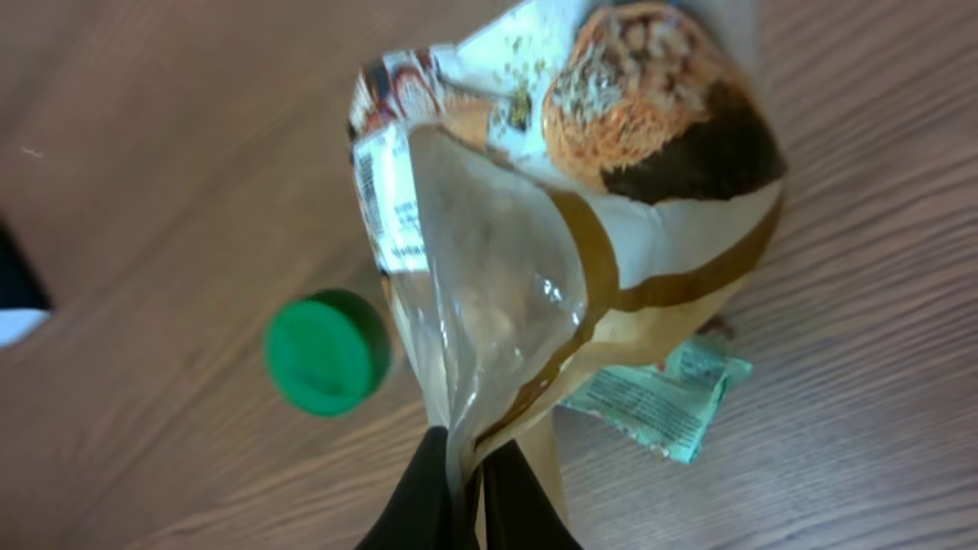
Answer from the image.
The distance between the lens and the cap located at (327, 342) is 25.5 cm.
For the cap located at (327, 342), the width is 6.9 cm.
